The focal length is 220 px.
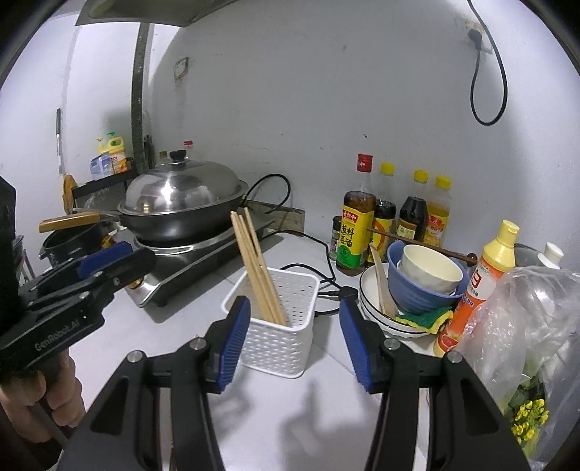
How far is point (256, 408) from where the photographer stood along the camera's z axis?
0.225 meters

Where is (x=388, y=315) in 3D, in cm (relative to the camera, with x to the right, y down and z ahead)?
(14.7, 11.4, 31.1)

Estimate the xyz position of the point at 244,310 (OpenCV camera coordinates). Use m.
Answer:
(-0.026, 0.036, 0.113)

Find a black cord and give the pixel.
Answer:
(331, 280)

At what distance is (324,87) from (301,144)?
171mm

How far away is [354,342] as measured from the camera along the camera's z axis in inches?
3.57

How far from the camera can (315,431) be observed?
0.198 metres

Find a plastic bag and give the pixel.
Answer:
[526, 325]

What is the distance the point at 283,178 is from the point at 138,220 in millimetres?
410

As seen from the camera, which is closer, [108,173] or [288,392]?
[288,392]

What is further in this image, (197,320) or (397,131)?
(397,131)

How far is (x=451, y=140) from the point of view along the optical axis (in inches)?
14.18

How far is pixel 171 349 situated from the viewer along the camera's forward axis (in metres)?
0.292

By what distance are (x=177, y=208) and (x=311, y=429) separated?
0.416 meters

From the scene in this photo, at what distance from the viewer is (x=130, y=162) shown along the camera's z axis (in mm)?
830

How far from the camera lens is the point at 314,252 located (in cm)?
58.0

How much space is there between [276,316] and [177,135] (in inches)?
35.24

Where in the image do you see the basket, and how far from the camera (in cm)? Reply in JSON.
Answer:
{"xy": [278, 337], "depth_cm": 22.9}

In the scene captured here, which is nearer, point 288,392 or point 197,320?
point 288,392

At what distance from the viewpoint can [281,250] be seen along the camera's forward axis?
58.4 cm
